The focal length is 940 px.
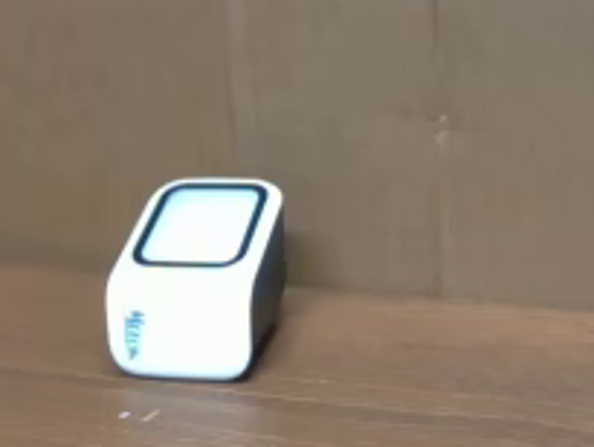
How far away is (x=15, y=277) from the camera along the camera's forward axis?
753 mm

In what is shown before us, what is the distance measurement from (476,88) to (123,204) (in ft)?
0.961

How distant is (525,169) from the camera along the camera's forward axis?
0.606 metres

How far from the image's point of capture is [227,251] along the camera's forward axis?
22.36 inches

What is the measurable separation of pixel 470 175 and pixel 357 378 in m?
0.164

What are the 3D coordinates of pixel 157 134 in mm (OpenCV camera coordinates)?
(-101, -63, 710)

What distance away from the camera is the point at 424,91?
61.8 cm

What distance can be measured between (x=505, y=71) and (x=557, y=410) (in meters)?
0.218

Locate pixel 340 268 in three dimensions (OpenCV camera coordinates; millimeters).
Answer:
(33, 34, 683)

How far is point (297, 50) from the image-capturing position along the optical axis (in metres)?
0.645

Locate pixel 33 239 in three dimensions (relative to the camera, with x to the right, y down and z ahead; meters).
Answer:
(-0.216, 0.015, 0.792)

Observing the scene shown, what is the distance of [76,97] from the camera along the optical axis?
2.389ft

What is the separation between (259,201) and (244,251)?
4.9 cm

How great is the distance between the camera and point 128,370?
56.5 centimetres

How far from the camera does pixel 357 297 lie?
0.663 metres

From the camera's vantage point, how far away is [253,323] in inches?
21.94
